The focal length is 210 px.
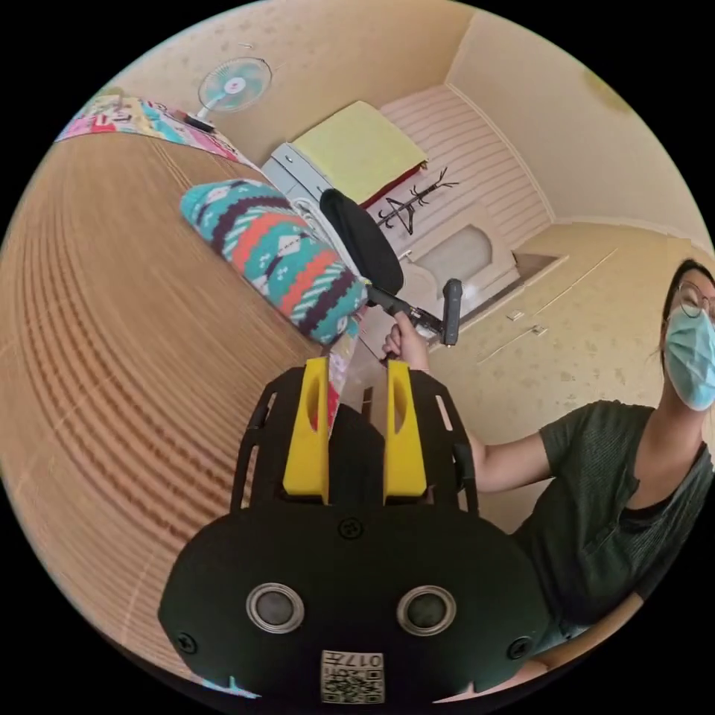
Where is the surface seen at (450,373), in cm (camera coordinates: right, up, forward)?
(64.1, -5.9, 143.4)

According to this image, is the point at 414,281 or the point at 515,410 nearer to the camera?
the point at 515,410

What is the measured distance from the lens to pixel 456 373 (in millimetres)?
1398

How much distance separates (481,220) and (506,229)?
41.8 cm

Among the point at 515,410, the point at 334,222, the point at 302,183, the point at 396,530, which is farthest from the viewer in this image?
the point at 302,183

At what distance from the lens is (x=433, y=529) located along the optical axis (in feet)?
0.147

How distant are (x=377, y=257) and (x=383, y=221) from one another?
5.959 ft

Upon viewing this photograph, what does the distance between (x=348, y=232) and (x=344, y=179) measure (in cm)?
187.8

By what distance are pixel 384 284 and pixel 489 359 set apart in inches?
38.83

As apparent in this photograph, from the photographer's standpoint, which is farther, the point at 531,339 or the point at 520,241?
the point at 520,241

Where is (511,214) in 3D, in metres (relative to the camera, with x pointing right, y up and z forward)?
(2.000, 2.008, 1.937)

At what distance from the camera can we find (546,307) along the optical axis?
3.757 feet

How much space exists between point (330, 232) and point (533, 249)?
2.785 metres

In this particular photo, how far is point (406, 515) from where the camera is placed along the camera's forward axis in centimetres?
4.9

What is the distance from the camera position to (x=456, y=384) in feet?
4.304

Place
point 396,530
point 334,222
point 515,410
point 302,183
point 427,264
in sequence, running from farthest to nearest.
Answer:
point 427,264
point 302,183
point 515,410
point 334,222
point 396,530

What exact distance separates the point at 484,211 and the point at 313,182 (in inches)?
81.61

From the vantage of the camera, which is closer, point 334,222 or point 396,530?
point 396,530

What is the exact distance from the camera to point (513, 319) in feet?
4.385

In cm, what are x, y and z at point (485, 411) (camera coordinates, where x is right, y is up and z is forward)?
(66.8, -24.8, 100.1)

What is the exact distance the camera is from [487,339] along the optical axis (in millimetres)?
1401

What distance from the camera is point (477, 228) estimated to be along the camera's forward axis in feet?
6.788

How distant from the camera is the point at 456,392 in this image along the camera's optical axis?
127.2 centimetres
